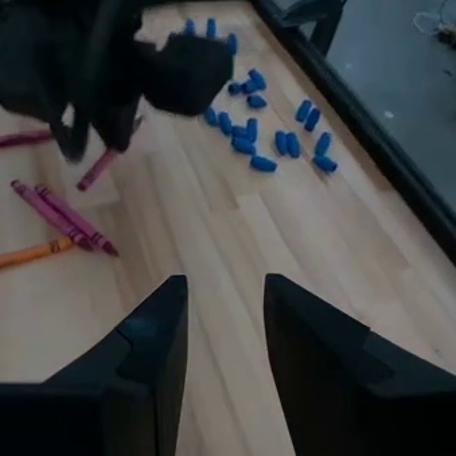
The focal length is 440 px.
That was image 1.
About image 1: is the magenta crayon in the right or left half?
left

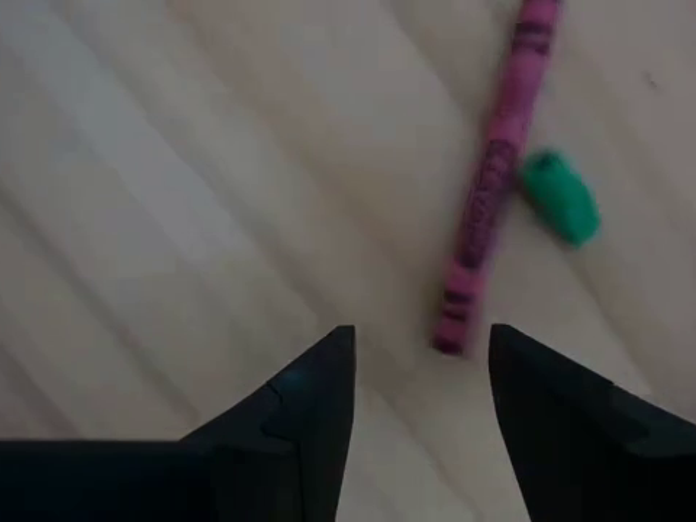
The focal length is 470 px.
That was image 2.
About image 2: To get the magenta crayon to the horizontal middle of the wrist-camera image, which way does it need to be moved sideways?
left

